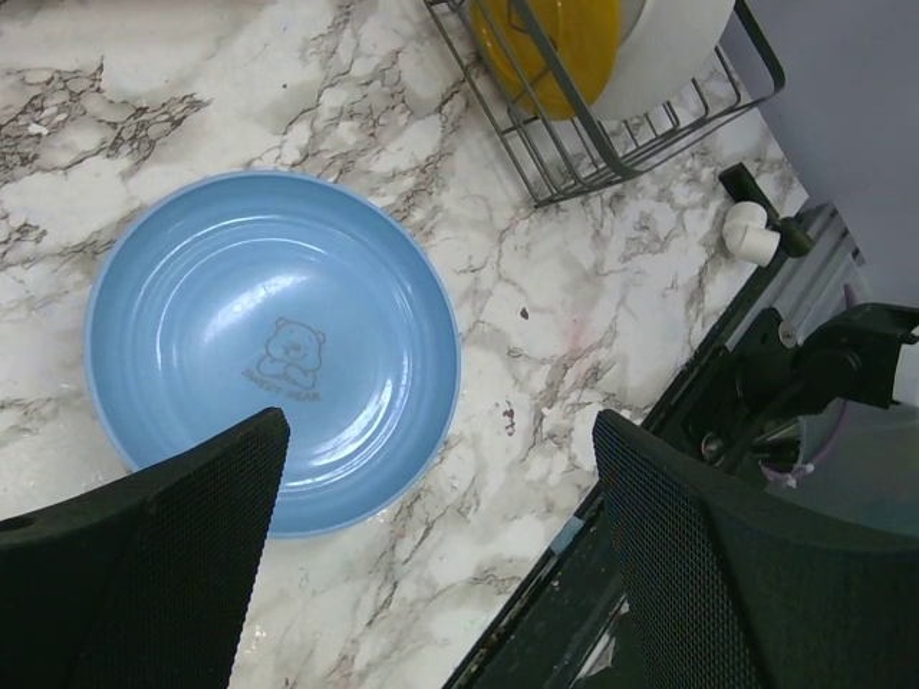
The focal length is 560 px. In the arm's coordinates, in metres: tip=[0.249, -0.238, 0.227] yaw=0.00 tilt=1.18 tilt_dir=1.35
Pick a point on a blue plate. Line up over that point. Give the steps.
Blue plate: pixel (260, 290)
Going straight down, the gripper lands at: (285, 461)
Error right in the image ≈ -0.026 m
Error up in the image ≈ 0.093 m
Image right, in the arm's axes = (cos(yaw), sin(yaw)) = (cos(0.00), sin(0.00)) = (1.000, 0.000)
Image up, in the arm's axes = (-sin(yaw), cos(yaw)) = (0.000, 1.000)
Move = error right × image right + error up × image up = -0.026 × (1.000, 0.000) + 0.093 × (0.000, 1.000) = (-0.026, 0.093) m
Goal = tip + move = (0.249, -0.238) + (-0.026, 0.093) = (0.223, -0.145) m
Length of the move = √((-0.026)² + 0.093²) = 0.097 m
Lined up before the move (within 0.02 m)? 0.097 ≥ 0.02, so no
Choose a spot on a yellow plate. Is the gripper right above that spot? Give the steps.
Yellow plate: pixel (582, 27)
Going straight down, the gripper lands at: (285, 461)
Error right in the image ≈ 0.140 m
Error up in the image ≈ 0.270 m
Image right, in the arm's axes = (cos(yaw), sin(yaw)) = (cos(0.00), sin(0.00)) = (1.000, 0.000)
Image up, in the arm's axes = (-sin(yaw), cos(yaw)) = (0.000, 1.000)
Move = error right × image right + error up × image up = 0.140 × (1.000, 0.000) + 0.270 × (0.000, 1.000) = (0.140, 0.270) m
Goal = tip + move = (0.249, -0.238) + (0.140, 0.270) = (0.389, 0.032) m
Length of the move = √(0.140² + 0.270²) = 0.304 m
Lined up (within 0.02 m)? 0.304 ≥ 0.02, so no
